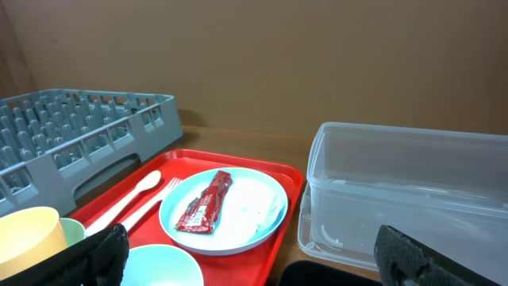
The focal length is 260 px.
Is the claw currently positioned right of the pale blue bowl at [161, 265]?
a. Yes
b. No
-> a.
Please indicate whether the red snack wrapper is to the right or left of the gripper jaws in the image.
a. right
b. left
-> b.
In the image, should the red snack wrapper move up or down to reach the pale blue bowl at [161, 265]?
a. up
b. down
-> b.
